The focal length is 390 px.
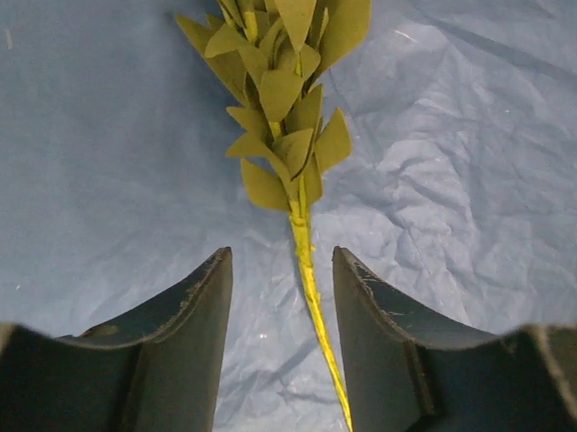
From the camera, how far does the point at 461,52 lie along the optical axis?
16.5 cm

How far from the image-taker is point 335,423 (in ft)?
0.671

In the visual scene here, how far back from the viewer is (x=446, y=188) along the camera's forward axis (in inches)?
7.13

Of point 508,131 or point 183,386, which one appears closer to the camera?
point 183,386

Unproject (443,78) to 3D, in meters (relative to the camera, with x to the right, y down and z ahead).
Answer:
(0.066, -0.059, 0.167)

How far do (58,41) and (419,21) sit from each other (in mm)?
141

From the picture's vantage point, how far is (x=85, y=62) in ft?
0.482

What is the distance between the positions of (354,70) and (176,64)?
0.234 feet

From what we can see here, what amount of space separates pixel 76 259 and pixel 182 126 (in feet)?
0.237

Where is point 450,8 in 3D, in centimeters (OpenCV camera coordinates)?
(6.7, -8.6, 15.9)

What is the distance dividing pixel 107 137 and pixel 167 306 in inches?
3.65

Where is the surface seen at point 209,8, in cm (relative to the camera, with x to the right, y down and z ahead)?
(-3.0, -8.0, 14.8)

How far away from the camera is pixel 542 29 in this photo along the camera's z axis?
16.7 centimetres

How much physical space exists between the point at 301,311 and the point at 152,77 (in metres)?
0.120

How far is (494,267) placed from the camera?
0.195 m

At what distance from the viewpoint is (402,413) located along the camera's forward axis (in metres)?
0.063

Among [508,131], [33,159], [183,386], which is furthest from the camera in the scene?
[508,131]

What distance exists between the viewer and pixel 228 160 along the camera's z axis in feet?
0.536

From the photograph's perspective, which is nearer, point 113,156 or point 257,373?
point 113,156

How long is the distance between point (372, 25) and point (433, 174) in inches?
2.75

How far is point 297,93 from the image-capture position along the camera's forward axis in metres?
0.131

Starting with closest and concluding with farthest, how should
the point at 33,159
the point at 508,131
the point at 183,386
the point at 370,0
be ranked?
1. the point at 183,386
2. the point at 370,0
3. the point at 33,159
4. the point at 508,131

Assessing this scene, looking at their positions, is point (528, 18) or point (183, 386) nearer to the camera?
point (183, 386)
